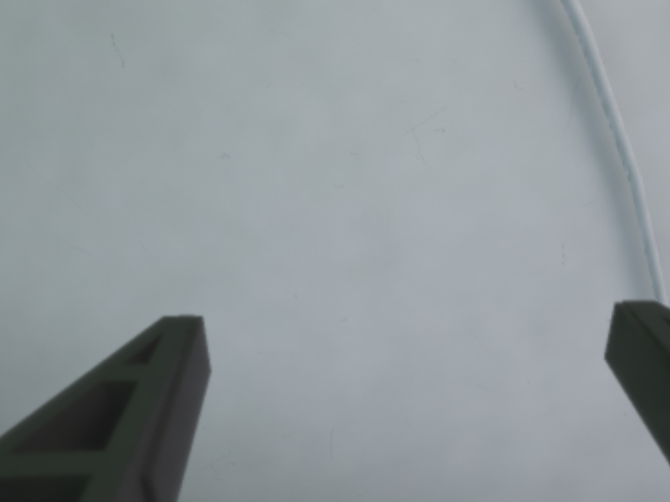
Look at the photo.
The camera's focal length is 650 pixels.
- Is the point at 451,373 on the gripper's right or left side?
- right
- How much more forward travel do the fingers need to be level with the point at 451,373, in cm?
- 17.7 centimeters
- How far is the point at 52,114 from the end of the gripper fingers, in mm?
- 185 millimeters
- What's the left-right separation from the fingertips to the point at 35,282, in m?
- left by 0.134 meters
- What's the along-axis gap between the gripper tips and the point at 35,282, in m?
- 0.150 meters
